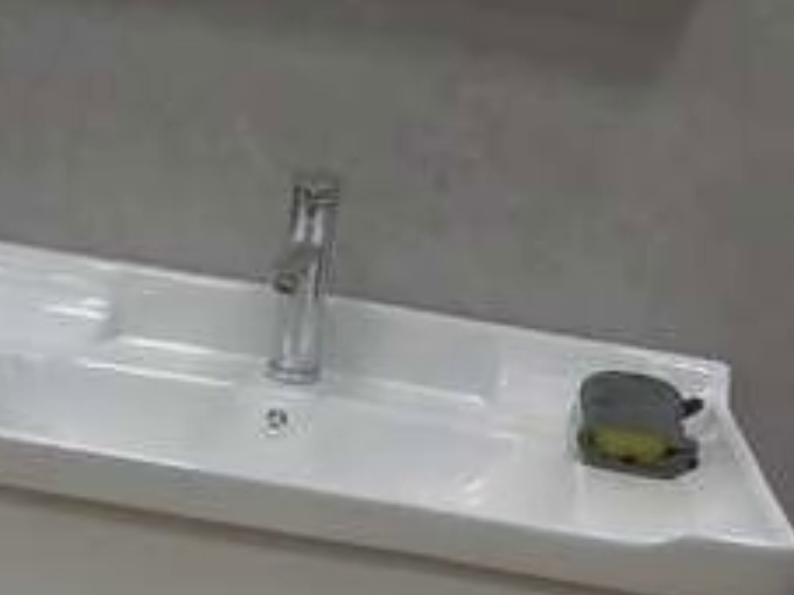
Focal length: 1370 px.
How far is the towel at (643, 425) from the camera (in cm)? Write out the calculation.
Real size: about 9.4 cm
Opposite edges: (579, 421), (687, 428)
Size in pixels = sqrt((687 - 579)^2 + (428 - 421)^2) = 108 px
Depth = focal length * real size / size in pixels = 1370 * 9.4 / 108 = 119.2 cm
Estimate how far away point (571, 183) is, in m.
1.292
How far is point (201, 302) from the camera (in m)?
1.300
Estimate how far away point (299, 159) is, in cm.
129.3
